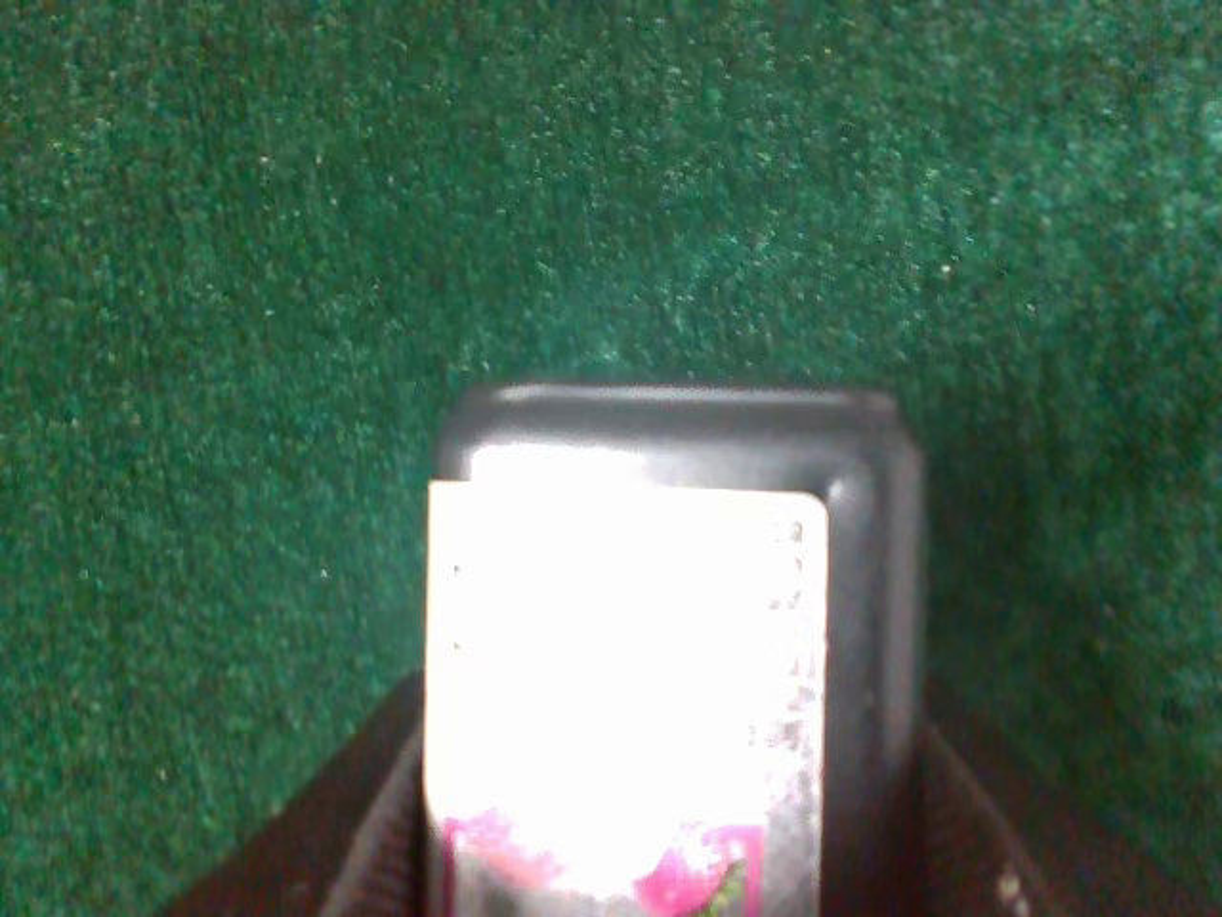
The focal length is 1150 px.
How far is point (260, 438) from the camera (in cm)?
21.9
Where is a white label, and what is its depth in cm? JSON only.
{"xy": [625, 650], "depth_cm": 9.1}
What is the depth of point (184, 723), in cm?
22.1
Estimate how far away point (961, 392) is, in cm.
22.8
